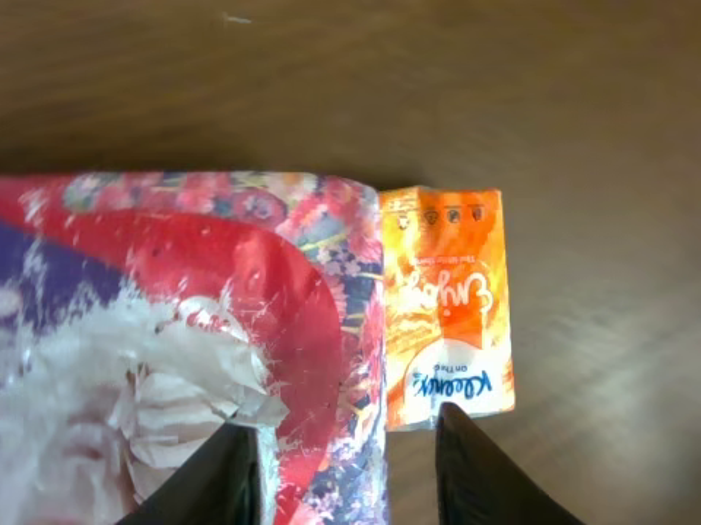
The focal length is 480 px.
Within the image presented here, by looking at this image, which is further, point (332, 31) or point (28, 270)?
point (332, 31)

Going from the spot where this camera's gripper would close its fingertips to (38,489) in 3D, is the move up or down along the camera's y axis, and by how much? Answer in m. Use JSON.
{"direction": "down", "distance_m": 0.020}

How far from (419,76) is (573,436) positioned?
15.7 cm

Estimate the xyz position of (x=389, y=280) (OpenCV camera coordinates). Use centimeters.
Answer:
(1.2, 0.6, 14.9)

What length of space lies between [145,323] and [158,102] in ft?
0.27

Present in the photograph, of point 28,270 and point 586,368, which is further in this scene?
point 586,368

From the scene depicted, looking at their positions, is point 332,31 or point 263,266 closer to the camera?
point 263,266

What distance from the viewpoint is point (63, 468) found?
112 millimetres

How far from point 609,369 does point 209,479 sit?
180 mm

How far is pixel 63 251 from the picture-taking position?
113 millimetres

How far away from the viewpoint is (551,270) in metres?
0.19

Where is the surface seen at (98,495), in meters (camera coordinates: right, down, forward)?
(-0.060, 0.056, 0.112)

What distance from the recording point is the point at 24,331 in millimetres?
112

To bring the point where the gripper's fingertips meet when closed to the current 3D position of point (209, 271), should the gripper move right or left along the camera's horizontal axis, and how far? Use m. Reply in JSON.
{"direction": "left", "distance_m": 0.034}

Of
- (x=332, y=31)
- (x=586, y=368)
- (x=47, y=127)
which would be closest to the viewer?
(x=47, y=127)

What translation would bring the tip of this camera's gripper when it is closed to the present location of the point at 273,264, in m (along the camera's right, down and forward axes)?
(-0.018, -0.033, 0.021)

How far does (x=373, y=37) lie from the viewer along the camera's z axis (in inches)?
6.88

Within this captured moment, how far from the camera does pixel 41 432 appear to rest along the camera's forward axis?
0.11 meters

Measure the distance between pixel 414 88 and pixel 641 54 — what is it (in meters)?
0.10

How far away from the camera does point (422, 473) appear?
0.18 metres

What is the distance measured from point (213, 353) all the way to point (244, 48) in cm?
10.8

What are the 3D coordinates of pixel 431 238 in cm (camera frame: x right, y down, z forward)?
(2.6, -0.8, 15.3)

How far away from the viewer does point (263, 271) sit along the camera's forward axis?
116 mm

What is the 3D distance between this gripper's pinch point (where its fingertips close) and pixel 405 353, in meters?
0.06

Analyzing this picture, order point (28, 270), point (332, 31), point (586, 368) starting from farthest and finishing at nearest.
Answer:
point (586, 368), point (332, 31), point (28, 270)

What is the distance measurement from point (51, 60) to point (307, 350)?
0.13m

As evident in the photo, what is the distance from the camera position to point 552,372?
0.19 meters
